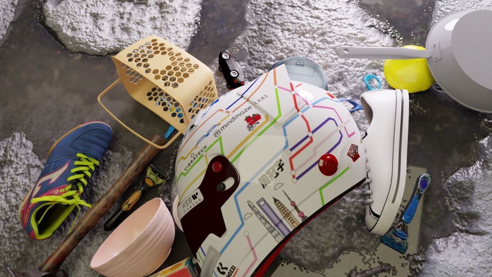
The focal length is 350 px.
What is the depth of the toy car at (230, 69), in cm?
70.6
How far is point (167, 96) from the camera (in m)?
0.589
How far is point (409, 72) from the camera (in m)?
0.625
